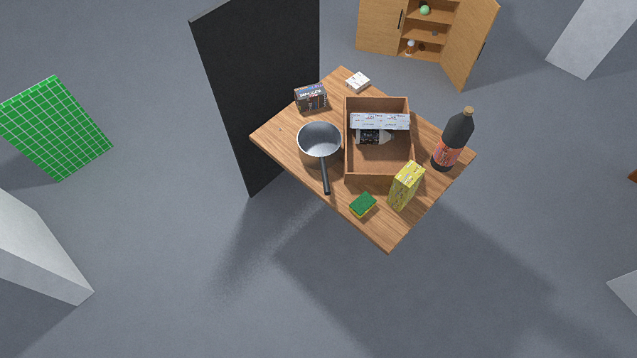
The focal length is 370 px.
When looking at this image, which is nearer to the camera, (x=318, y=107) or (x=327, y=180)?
(x=327, y=180)

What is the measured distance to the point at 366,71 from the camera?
8.971 feet

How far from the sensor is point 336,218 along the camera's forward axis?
2.129 m

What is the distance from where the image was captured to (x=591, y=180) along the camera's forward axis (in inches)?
88.68

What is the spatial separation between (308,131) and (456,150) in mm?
560

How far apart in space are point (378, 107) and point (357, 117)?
24.7cm

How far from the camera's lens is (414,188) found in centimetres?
126.0

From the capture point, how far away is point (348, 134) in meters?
1.509

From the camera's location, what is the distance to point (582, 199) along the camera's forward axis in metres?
2.188

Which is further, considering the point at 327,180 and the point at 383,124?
the point at 383,124

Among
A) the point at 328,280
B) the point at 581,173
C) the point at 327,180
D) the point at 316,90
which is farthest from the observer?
the point at 581,173

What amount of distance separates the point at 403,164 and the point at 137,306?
1.508 metres

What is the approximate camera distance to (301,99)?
4.935ft

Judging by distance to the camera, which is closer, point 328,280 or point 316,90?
point 316,90

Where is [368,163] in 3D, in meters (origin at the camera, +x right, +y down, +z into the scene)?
(0.196, -0.062, 1.438)

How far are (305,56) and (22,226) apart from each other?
1554mm

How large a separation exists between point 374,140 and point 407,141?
0.140 meters

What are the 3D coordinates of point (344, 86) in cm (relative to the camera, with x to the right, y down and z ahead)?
(11.6, -41.6, 165.1)

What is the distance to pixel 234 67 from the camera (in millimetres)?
1428

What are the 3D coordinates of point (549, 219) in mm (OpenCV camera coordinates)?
(1332, 235, 2121)

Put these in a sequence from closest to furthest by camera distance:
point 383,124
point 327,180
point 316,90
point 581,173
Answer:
1. point 327,180
2. point 383,124
3. point 316,90
4. point 581,173

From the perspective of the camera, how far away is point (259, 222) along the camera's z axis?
6.943 feet

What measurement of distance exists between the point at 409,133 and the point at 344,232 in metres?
0.832
